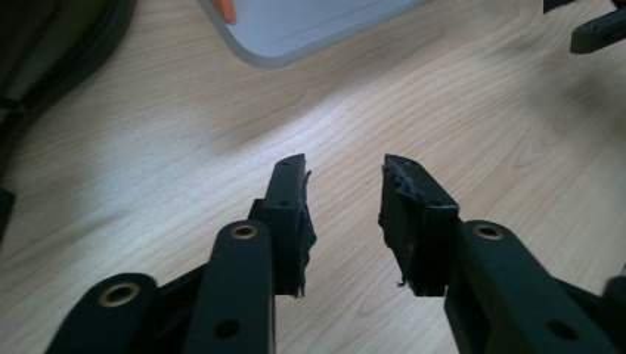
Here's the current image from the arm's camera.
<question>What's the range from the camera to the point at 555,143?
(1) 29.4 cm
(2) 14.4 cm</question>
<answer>1</answer>
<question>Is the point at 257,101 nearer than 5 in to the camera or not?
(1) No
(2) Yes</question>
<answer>1</answer>
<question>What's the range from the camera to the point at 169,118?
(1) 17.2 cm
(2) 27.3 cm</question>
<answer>1</answer>
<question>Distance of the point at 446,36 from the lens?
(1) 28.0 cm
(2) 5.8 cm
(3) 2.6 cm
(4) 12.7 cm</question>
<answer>1</answer>
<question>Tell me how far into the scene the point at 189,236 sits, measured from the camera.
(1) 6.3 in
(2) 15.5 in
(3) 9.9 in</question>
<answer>1</answer>
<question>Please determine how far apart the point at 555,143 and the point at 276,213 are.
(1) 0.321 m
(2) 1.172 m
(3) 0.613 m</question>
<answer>1</answer>
